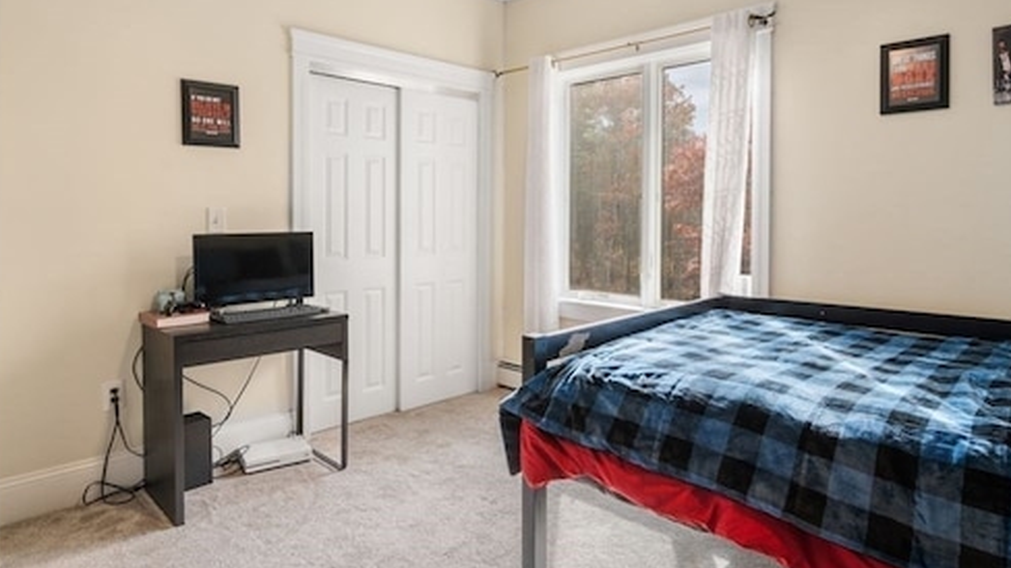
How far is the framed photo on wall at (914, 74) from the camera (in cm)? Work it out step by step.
Edge pixels: (914, 39), (914, 111)
True size: about 30.5 cm
Size in the image = 111 - 39 = 72 px
Focal length: about 630 px
Depth = focal length * true size / size in the image = 630 * 30.5 / 72 = 266.9 cm
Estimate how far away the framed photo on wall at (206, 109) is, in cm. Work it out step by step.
Edge pixels: (210, 82), (210, 147)
True size: about 31.0 cm
Size in the image = 147 - 82 = 65 px
Depth = focal length * true size / size in the image = 630 * 31.0 / 65 = 300.5 cm
